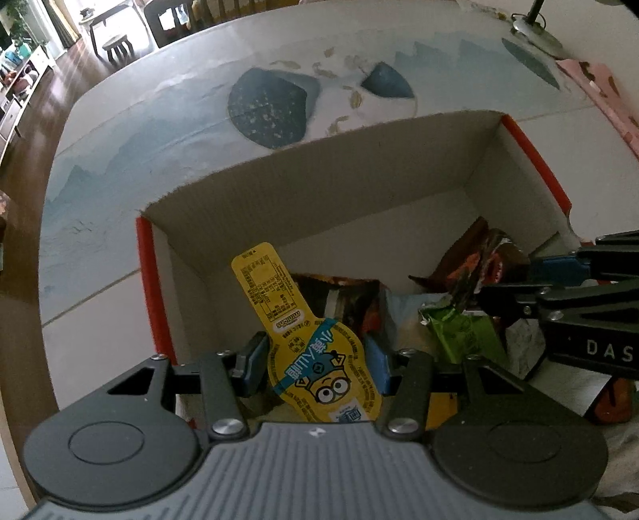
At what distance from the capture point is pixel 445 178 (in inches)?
9.88

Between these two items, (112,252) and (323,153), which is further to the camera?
(112,252)

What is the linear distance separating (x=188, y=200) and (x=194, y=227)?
27 mm

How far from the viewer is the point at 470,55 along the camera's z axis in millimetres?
394

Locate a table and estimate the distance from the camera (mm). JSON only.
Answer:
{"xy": [168, 131], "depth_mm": 326}

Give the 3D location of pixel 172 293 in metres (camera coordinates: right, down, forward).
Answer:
(-0.083, 0.015, 0.158)

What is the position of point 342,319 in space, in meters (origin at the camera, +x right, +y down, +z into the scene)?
(0.016, 0.031, 0.179)

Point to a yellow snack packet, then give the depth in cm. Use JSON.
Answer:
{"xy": [319, 360], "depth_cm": 14.9}

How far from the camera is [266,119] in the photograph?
325 mm

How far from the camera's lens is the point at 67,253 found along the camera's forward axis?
0.271 m

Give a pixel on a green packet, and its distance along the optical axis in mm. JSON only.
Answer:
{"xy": [463, 328], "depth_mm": 176}

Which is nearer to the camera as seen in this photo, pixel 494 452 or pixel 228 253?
pixel 494 452

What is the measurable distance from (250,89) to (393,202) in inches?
10.11

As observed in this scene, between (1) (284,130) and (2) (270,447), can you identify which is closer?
(2) (270,447)

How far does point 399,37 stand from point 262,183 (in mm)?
456

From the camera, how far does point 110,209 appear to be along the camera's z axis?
0.289m

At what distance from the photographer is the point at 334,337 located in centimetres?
15.1

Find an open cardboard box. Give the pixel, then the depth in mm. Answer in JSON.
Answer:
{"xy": [360, 172], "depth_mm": 205}

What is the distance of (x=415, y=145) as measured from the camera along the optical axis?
0.639 ft

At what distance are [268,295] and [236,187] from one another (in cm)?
7.1

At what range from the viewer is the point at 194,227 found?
0.190 meters
